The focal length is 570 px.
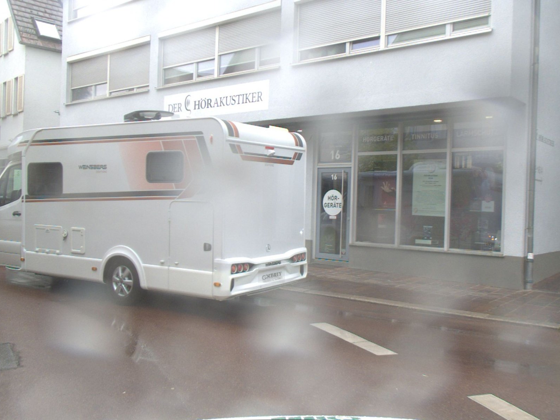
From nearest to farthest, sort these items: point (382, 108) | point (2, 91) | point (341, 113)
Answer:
point (382, 108), point (341, 113), point (2, 91)

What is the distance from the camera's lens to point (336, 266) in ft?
43.9

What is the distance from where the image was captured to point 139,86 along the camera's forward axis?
1729 centimetres

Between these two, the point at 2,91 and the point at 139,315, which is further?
the point at 2,91

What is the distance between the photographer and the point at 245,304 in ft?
24.1

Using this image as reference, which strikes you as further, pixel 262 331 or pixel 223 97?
pixel 223 97

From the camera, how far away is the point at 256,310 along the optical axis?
8096mm

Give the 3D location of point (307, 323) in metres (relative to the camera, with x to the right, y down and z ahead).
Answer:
(0.42, 1.67, 8.70)

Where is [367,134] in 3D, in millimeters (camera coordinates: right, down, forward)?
(2231, -1822, 14346)

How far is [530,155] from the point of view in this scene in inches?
429

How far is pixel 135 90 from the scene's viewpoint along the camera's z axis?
56.8 feet

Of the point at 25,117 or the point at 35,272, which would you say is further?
the point at 25,117

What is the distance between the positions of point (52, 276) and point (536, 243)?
362 inches

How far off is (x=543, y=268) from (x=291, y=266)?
6.45 metres

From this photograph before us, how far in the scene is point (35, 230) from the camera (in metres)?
9.54

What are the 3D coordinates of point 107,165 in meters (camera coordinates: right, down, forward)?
(-2.61, -0.63, 8.56)

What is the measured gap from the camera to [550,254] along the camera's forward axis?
12.2 metres

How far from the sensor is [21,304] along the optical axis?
8.37 m

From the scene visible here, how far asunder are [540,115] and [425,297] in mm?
4582

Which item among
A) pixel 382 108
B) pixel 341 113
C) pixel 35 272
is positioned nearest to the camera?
pixel 35 272

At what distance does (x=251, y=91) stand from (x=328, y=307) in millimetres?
6951

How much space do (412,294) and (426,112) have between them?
12.5ft

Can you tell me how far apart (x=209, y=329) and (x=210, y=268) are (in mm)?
768
